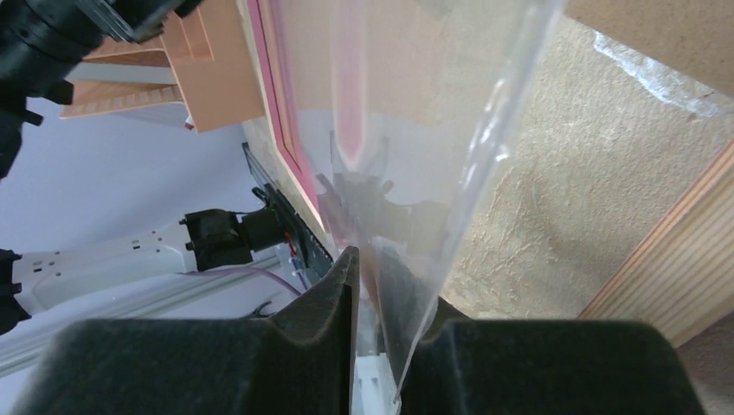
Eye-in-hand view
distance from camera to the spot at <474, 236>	16.4 centimetres
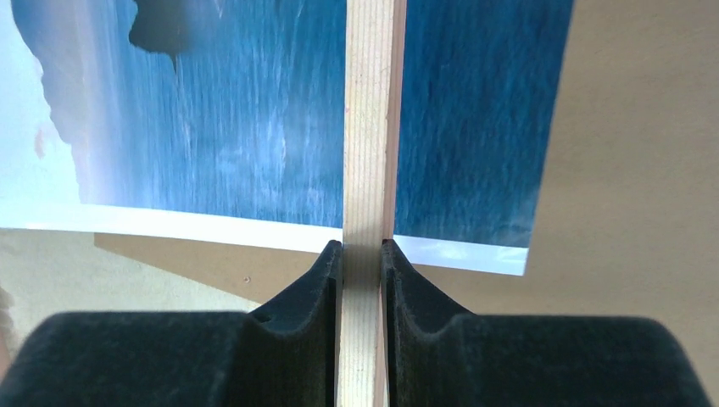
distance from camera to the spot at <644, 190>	17.5 centimetres
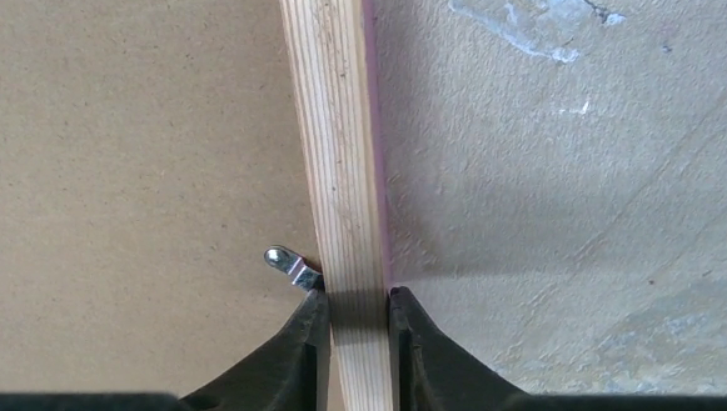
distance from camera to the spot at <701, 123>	12.7 centimetres
